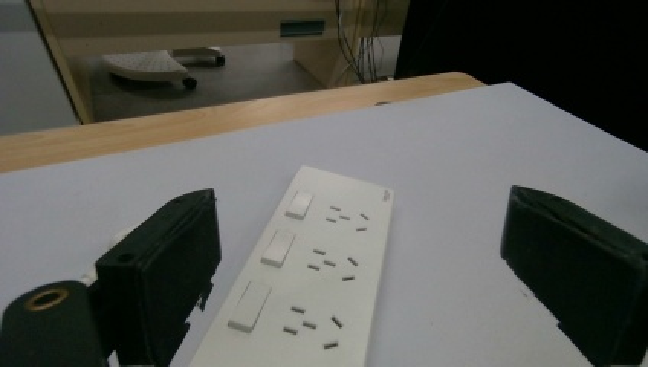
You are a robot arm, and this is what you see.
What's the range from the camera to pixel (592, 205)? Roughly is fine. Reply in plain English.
The depth is 34cm.
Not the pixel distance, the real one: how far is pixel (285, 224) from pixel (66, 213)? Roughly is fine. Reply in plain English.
Estimated: 17cm.
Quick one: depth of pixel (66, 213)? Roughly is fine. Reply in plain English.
Around 25cm.
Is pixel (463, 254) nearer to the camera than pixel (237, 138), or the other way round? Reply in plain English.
Pixel (463, 254) is closer.
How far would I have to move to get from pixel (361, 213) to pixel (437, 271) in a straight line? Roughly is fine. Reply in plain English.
That's roughly 7cm.
